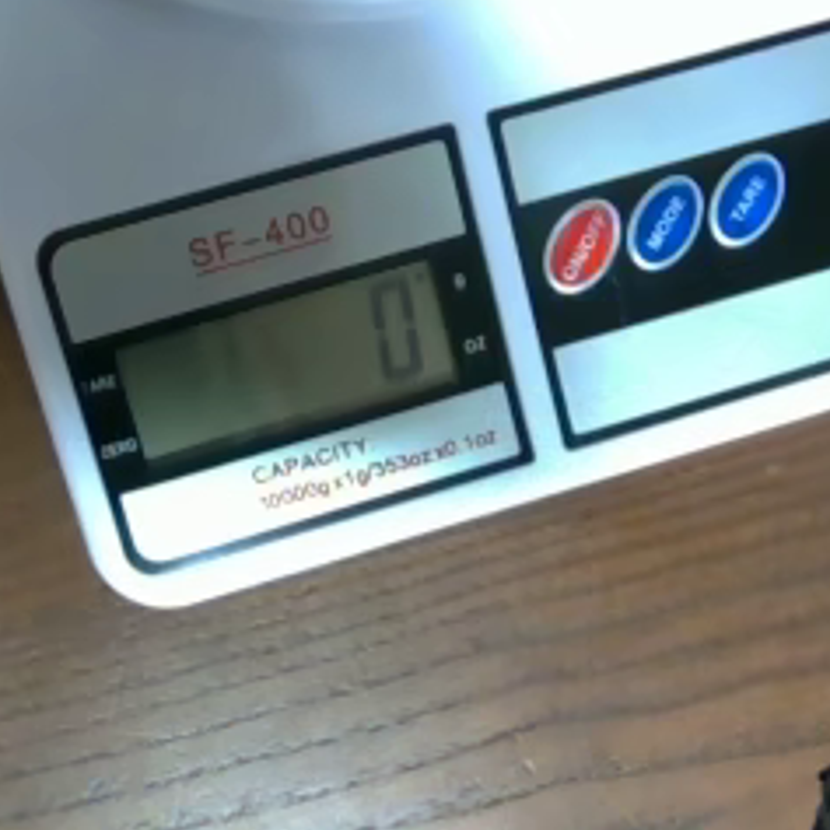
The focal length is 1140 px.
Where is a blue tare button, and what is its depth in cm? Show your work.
Location: (663, 225)
Endpoints: (667, 180), (667, 267)
Size in pixels = 267 - 180 = 87 px
Real size ≈ 1.4 cm
Distance = focal length · real size / size in pixels = 1140 · 1.4 / 87 = 18.3 cm
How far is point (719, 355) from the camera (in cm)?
18.8
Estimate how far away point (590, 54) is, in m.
0.180
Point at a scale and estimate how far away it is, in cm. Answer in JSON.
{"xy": [453, 159], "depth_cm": 17.9}
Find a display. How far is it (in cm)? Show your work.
Location: (274, 369)
Endpoints: (130, 410), (443, 320)
Size in pixels = √((443 - 130)² + (410 - 320)²) = 326 px
Real size ≈ 5.2 cm
Distance = focal length · real size / size in pixels = 1140 · 5.2 / 326 = 18.2 cm
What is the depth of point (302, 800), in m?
0.199
